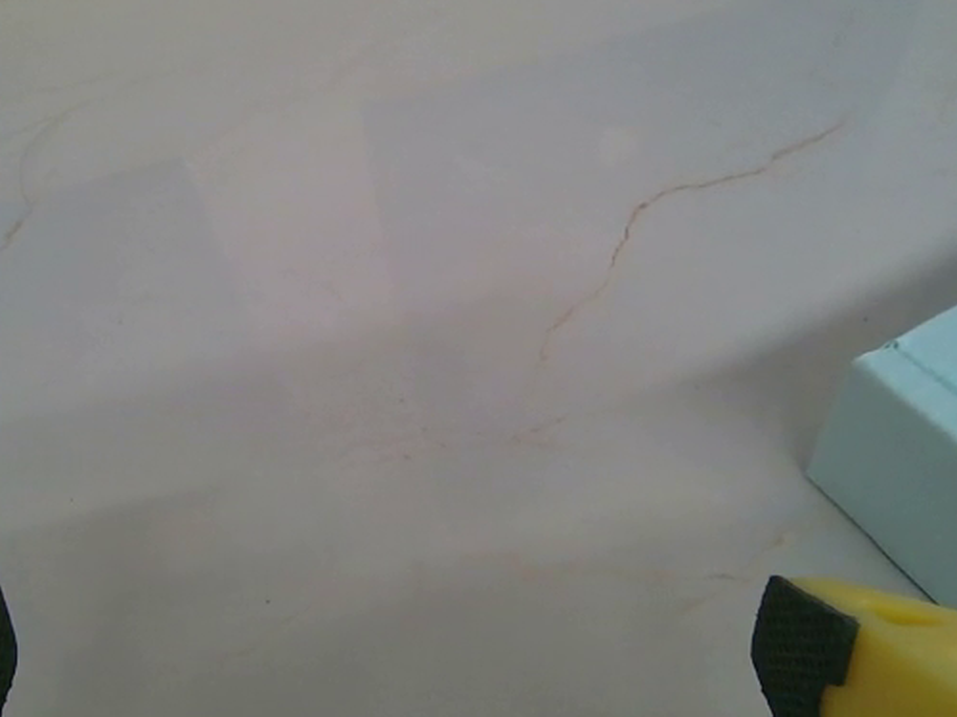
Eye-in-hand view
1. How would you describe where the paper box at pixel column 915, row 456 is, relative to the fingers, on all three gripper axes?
Travel 0.088 meters to the right, 0.001 meters up and 0.034 meters forward.
